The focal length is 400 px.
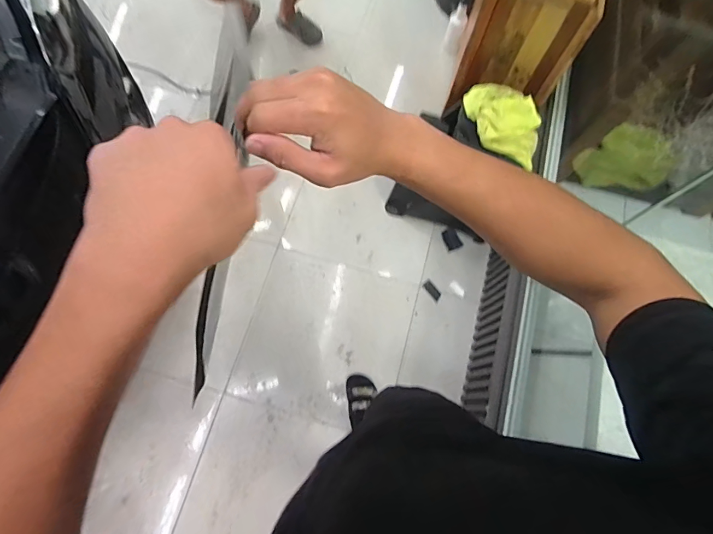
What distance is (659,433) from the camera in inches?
10.21

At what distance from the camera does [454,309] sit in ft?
5.16

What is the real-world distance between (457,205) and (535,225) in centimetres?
6.6

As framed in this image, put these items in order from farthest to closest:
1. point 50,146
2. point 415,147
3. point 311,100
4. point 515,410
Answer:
point 515,410
point 50,146
point 415,147
point 311,100

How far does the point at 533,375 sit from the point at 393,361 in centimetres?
47.9

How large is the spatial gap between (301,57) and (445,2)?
2.539 feet

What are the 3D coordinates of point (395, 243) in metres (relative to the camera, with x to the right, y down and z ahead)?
(0.155, -0.092, 1.626)

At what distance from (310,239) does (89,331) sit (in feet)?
4.84

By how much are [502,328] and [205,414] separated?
106.3 cm

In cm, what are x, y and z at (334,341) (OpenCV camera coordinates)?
(-8.4, 28.5, 152.8)

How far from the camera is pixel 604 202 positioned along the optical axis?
1.82m

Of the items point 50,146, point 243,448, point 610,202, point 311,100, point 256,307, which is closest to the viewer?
point 311,100

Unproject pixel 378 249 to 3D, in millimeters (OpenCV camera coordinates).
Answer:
(89, -68, 1626)

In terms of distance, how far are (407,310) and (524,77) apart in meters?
0.94

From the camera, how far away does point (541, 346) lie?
1.34 m

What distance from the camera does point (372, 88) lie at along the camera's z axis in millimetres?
2140

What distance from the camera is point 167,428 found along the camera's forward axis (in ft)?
4.59

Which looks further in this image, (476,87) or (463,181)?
(476,87)

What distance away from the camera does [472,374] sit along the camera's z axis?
1492 mm

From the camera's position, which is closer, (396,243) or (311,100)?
(311,100)

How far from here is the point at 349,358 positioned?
1.51 metres

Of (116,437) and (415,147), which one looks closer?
(415,147)

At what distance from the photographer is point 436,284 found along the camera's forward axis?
1596 mm
